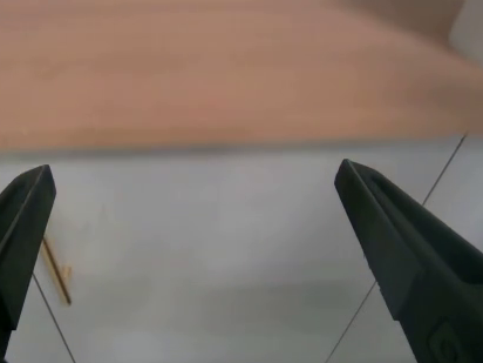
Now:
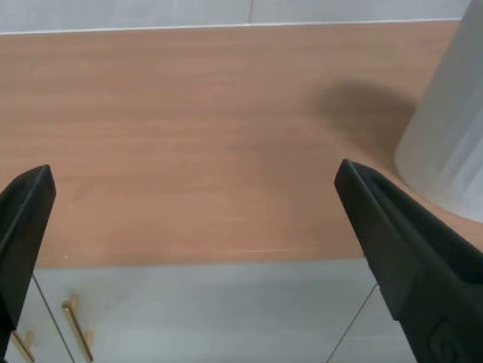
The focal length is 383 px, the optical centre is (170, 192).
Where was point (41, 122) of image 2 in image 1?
[12, 20]
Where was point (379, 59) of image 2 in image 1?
out of view
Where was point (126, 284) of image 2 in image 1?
[107, 179]
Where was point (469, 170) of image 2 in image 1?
out of view
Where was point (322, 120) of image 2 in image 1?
[354, 11]
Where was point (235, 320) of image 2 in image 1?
[251, 247]
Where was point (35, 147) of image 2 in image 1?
[1, 38]
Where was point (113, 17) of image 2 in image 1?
out of view
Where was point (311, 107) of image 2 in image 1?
[338, 2]
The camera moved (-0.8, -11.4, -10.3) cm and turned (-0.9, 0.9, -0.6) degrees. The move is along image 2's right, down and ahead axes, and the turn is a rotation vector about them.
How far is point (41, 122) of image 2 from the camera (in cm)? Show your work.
Match in image 1: (12, 20)
Lens distortion: small
Without the rotation = (12, 20) rotated by (0.9, -0.9, 0.6) degrees = (6, 10)
Parallax in y = 10 - 122 = -112 px
Pixels from centre = 10 - 192 = -182 px
Depth = (focal length * move down - pixels from centre * move ahead) / parallax = (383 * (-11.4) - (-182) * (-10.3)) / (-112) = (-4366.2 - 1874.6) / (-112) = -6240.8 / (-112) = 55.7 cm
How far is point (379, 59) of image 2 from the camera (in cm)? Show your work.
Match in image 1: out of view, so can't triangulate
Estimated depth ≈ 69.9 cm
